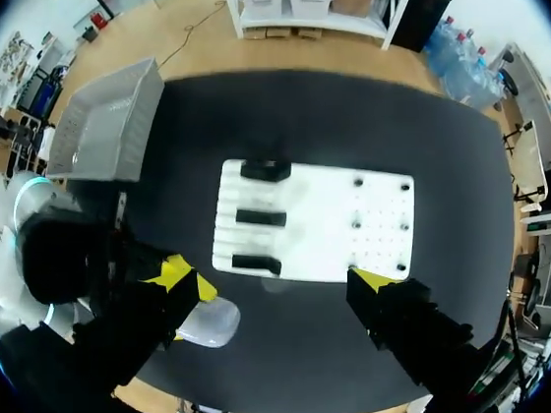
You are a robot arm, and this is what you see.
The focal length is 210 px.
Is the white board at (313, 221) narrow enough relative to a 37 centimetres gripper opening?
[A] Yes
[B] No

A

In relation to the earbud case at (210, 324), is the white board at (313, 221) right or left in the image?
[A] right
[B] left

A

If someone dragged the earbud case at (210, 324) to the white board at (313, 221), would that drag bring the object closer to the camera or farther from it?
[A] farther
[B] closer

A

Toward the earbud case at (210, 324), does the white board at (313, 221) need to move up or down in the image?
[A] up
[B] down

B

